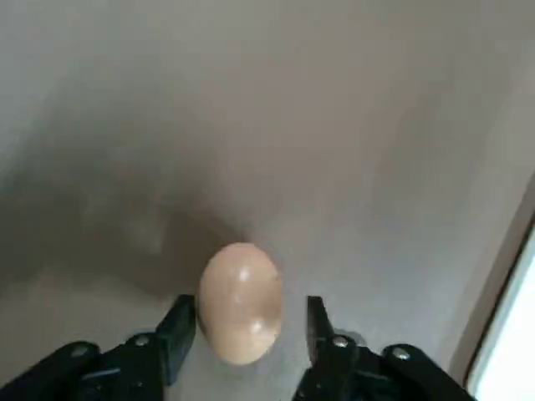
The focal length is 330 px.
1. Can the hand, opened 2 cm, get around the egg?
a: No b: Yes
a
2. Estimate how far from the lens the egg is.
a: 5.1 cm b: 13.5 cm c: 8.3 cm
b
